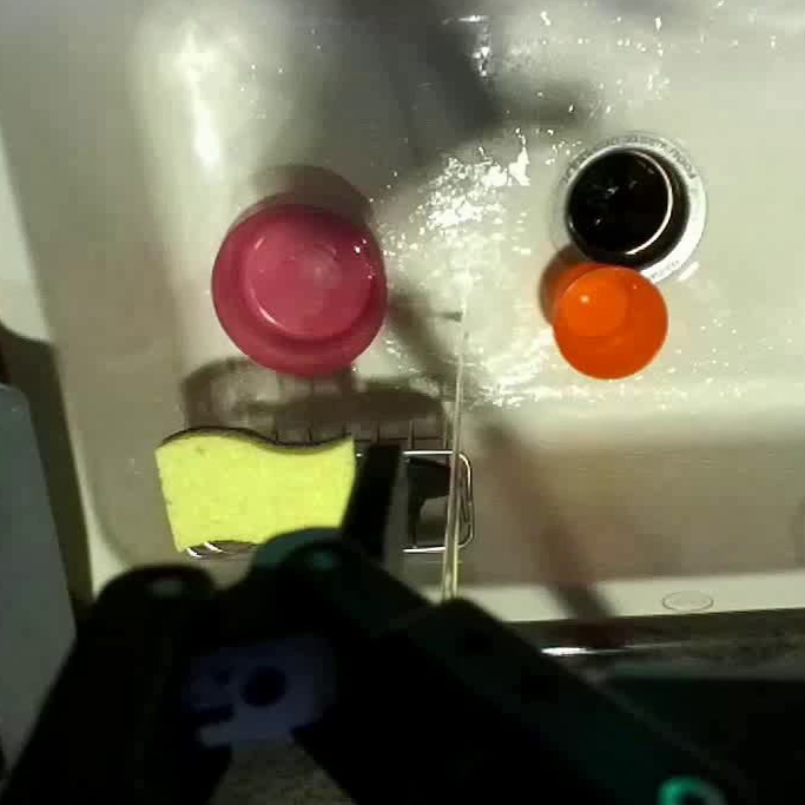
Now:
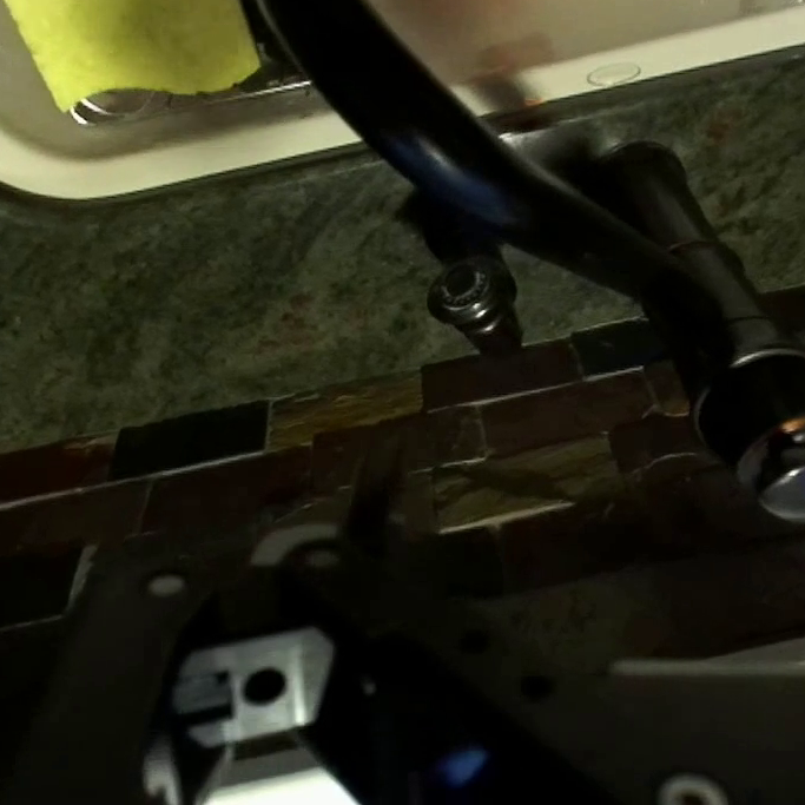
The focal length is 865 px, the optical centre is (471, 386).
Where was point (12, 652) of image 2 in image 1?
out of view
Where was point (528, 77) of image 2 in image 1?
[606, 588]
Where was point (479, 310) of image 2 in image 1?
out of view
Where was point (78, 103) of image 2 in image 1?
[198, 544]
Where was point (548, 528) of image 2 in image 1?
out of view
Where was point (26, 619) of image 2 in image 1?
out of view
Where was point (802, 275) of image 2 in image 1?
out of view
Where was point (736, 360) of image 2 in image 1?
out of view
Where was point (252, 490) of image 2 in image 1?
out of view
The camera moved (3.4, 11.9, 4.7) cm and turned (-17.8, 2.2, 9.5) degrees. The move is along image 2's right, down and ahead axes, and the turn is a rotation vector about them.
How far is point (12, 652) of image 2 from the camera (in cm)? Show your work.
Match in image 1: out of view, so can't triangulate
Estimated depth ≈ 43.1 cm
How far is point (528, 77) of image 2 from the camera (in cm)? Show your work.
Match in image 1: (606, 588)
Lens distortion: small
Corrected for the turn = (606, 588) rotated by (17.8, -2.2, -9.5) degrees = (578, 295)
Parallax in y = 295 - 77 = 218 px
Pixels from centre = 295 - 386 = -91 px
Depth = (focal length · move down - pixels from centre · move ahead) / parallax = (865 · 11.9 - (-91) · 4.7) / 218 = (10293.5 - (-427.7)) / 218 = 10721.2 / 218 = 49.2 cm
